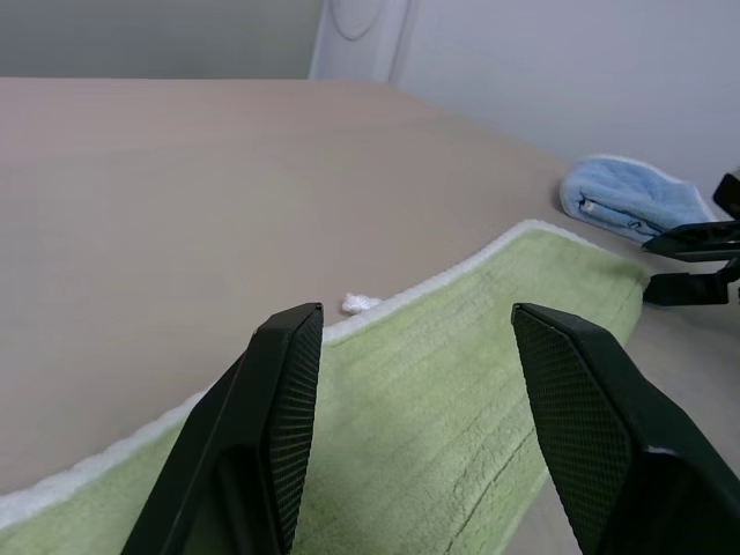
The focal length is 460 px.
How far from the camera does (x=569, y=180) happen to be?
487mm

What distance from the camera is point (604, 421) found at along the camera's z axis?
6.5cm

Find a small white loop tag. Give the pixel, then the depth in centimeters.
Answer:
[360, 304], 25.6 centimeters

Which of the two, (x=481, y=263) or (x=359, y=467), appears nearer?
(x=359, y=467)

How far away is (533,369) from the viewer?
0.093m

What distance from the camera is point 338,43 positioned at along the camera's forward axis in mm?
974

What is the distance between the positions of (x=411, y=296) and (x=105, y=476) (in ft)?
0.577

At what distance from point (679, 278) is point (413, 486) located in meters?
0.280

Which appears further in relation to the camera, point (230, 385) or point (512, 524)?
point (512, 524)

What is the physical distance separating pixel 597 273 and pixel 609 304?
42 millimetres

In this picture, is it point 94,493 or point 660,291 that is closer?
point 94,493

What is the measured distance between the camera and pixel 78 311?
0.683 feet

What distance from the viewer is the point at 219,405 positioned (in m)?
0.067

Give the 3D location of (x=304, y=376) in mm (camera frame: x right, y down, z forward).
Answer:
(-12, 17, 81)

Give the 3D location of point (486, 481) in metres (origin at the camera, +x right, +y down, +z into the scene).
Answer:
(0.043, 0.078, 0.175)

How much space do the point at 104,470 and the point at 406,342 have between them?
0.461 ft

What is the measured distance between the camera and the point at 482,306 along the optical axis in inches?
11.08

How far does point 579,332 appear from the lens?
0.255 ft
